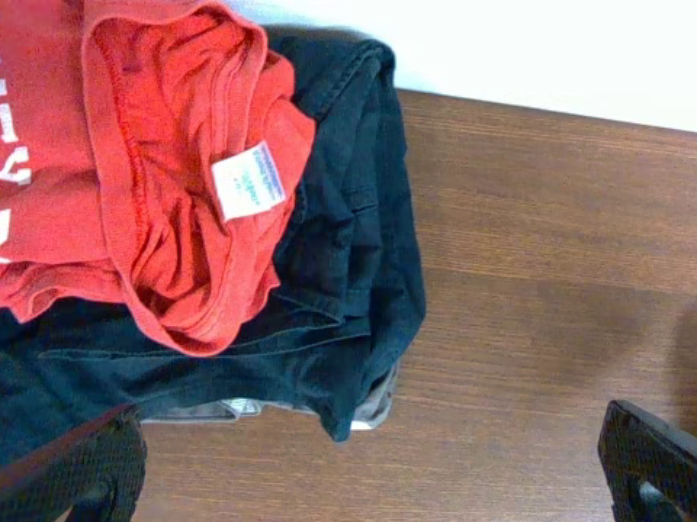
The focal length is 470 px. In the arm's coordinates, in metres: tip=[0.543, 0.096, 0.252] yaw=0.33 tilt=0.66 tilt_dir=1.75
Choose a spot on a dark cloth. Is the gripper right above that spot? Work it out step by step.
Dark cloth: at (60, 367)
Where the gripper would land: (336, 381)
Error right in the image ≈ -0.160 m
Error up in the image ≈ 0.004 m
Image right, in the arm's axes = (cos(yaw), sin(yaw)) = (cos(0.33), sin(0.33)) = (0.946, 0.324)
Image up, in the arm's axes = (-sin(yaw), cos(yaw)) = (-0.324, 0.946)
Move = error right × image right + error up × image up = -0.160 × (0.946, 0.324) + 0.004 × (-0.324, 0.946) = (-0.153, -0.048) m
New position = tip + move = (0.543, 0.096) + (-0.153, -0.048) = (0.390, 0.048) m
Distance to move = √((-0.153)² + (-0.048)²) = 0.160 m
Lined up (within 0.02 m)? 0.160 ≥ 0.02, so no
